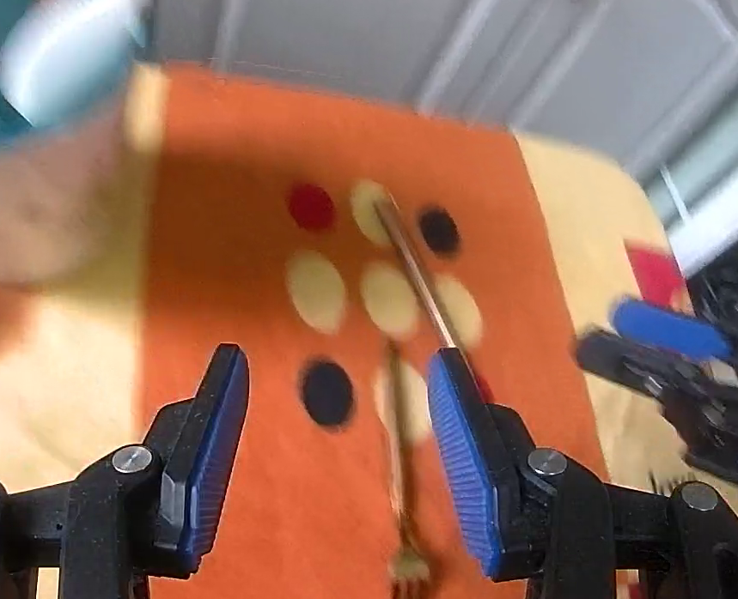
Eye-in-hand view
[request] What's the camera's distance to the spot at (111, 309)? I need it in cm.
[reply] 22.7 centimeters
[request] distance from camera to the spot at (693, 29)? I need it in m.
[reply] 0.588 meters
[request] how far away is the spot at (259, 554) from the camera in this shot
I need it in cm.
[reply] 20.4 centimeters
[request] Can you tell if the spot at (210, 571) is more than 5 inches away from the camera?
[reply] yes
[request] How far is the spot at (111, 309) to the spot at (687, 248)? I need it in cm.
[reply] 94.4 centimeters
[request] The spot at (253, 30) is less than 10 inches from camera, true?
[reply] no
